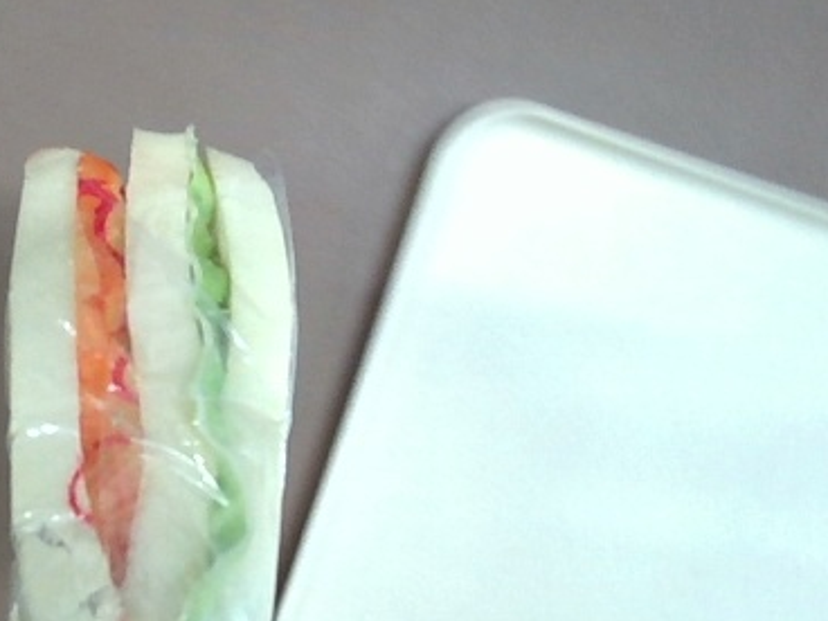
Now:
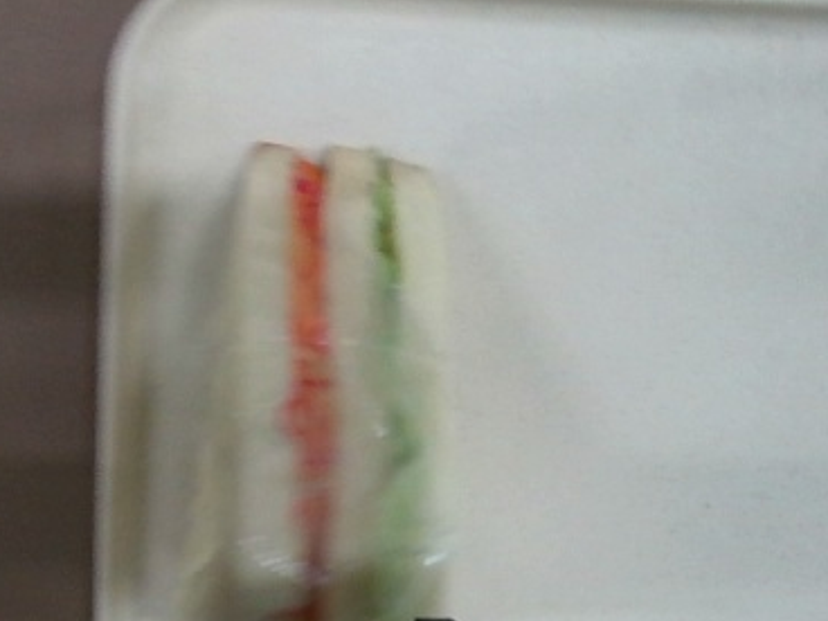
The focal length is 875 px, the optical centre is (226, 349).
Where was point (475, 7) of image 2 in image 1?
[653, 165]
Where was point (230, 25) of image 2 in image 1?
[507, 137]
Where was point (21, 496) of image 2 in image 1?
hidden
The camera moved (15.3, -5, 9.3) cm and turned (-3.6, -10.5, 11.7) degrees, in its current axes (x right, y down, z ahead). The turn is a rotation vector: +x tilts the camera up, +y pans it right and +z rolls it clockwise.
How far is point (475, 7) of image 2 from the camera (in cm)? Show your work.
Same point in image 1: (653, 165)
Lens distortion: small
Without the rotation = (653, 165) rotated by (3.6, 10.5, -11.7) degrees = (823, -30)
Disparity in x = 823 - 475 = 348 px
Pixels from centre = 823 - 226 = 597 px
Depth = (focal length · move right - pixels from centre · move ahead) / disparity = (875 · 15.3 - 597 · 9.3) / 348 = (13387.5 - 5552.1) / 348 = 7835.4 / 348 = 22.5 cm
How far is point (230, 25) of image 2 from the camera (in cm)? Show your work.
Same point in image 1: (507, 137)
Lens distortion: small
Without the rotation = (507, 137) rotated by (3.6, 10.5, -11.7) degrees = (642, -16)
Disparity in x = 642 - 230 = 412 px
Pixels from centre = 642 - 226 = 416 px
Depth = (focal length · move right - pixels from centre · move ahead) / disparity = (875 · 15.3 - 416 · 9.3) / 412 = (13387.5 - 3868.8) / 412 = 9518.7 / 412 = 23.1 cm
